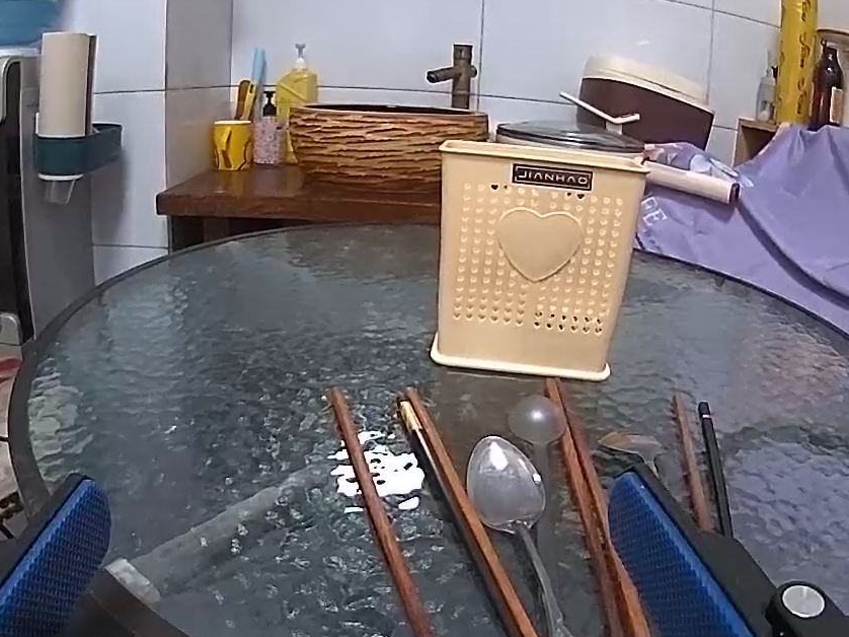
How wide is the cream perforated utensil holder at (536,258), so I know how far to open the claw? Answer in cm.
13.2 centimetres

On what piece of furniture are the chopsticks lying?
On the glass table.

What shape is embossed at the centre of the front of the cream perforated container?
A heart shape is embossed at the centre of its front.

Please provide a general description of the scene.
A round, textured glass table holds several eating utensils and a cream-coloured perforated container. Behind it are a wooden counter with a brown basin and a tap, a tiled wall, and a purple cloth to the right. Two blue gripper fingers are visible at the lower edges of the view.

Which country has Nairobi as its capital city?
Nairobi is the capital city of Kenya.

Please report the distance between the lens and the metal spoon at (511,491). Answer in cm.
28.7 centimetres

